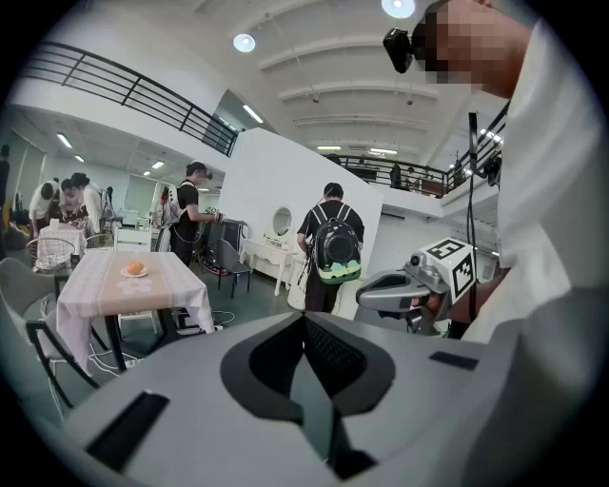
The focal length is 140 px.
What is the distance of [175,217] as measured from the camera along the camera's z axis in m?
1.21

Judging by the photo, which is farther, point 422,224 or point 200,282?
point 422,224

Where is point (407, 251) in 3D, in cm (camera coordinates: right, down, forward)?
(323.8, 29.0, 395.3)

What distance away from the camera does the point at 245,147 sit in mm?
3376

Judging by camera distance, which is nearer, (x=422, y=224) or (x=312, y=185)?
(x=312, y=185)

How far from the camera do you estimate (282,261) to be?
2.35m

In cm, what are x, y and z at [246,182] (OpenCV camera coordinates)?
(-142.7, -149.5, 327.0)

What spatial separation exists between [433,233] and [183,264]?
18.730ft

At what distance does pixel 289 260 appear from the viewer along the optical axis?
2.50 meters

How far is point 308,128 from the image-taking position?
231.98 inches

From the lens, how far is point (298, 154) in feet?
9.10

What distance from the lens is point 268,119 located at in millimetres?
4445

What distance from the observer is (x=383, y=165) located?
12.686 ft

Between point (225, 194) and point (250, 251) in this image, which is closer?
point (250, 251)

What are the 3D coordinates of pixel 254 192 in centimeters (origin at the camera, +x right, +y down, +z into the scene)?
(-116.8, -116.6, 316.0)

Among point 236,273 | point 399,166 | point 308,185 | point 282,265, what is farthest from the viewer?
point 399,166

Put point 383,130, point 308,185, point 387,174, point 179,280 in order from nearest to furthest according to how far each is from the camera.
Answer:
point 179,280 → point 308,185 → point 387,174 → point 383,130

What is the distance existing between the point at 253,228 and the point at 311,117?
5724 millimetres

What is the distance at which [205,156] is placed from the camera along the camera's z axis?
294.0 cm

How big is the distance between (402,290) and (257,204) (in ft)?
10.86

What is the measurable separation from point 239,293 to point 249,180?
262.0cm

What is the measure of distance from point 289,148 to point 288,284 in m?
2.91

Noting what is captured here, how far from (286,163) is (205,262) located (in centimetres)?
271.6
